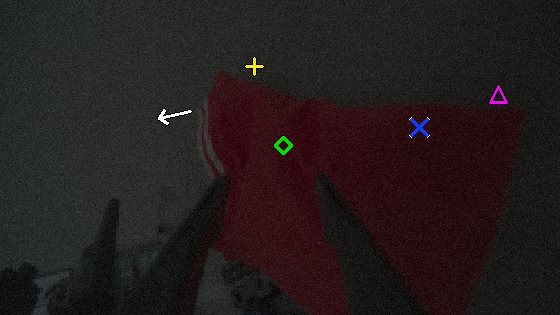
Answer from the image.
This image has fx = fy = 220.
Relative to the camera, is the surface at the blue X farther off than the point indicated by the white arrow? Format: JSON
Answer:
{"value": false}
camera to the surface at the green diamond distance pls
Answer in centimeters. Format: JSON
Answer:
{"value_cm": 13.1}
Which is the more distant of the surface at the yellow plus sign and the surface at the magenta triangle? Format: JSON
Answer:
{"value": "surface at the yellow plus sign"}
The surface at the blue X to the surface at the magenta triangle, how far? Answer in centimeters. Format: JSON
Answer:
{"value_cm": 3.7}
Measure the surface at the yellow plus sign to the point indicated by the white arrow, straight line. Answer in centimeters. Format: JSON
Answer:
{"value_cm": 26.9}
